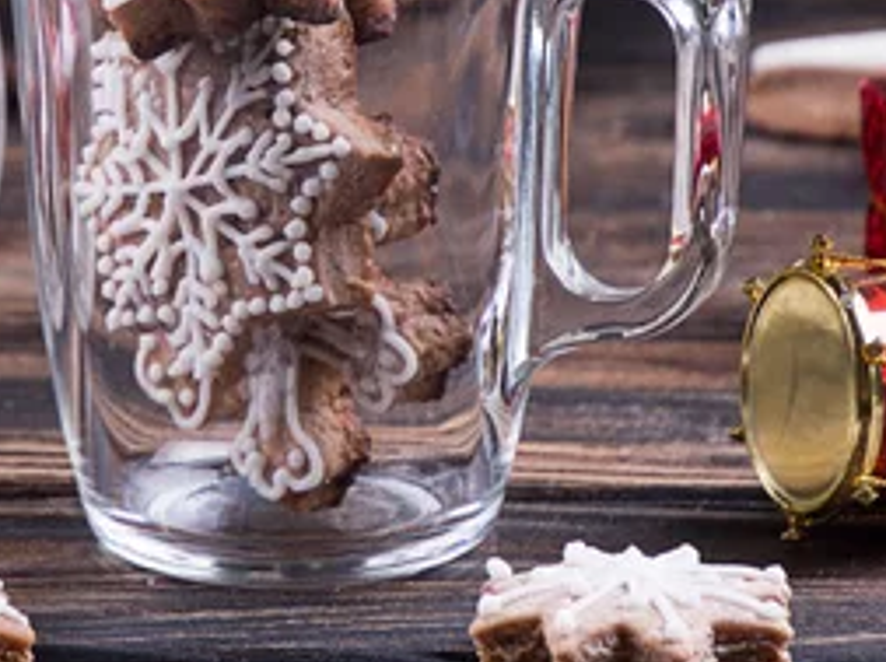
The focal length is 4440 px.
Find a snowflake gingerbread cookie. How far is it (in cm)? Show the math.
Location: (260, 246)
Opposite edges: (190, 47), (341, 495)
Apparent size = sqrt((341 - 190)^2 + (495 - 47)^2) = 473 px
Real size: about 6.6 cm
Depth = focal length * real size / apparent size = 4440 * 6.6 / 473 = 62.0 cm
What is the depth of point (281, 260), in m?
0.619
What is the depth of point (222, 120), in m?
0.616
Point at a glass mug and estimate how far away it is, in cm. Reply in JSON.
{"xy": [471, 250], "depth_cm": 64.1}
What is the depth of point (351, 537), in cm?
64.2
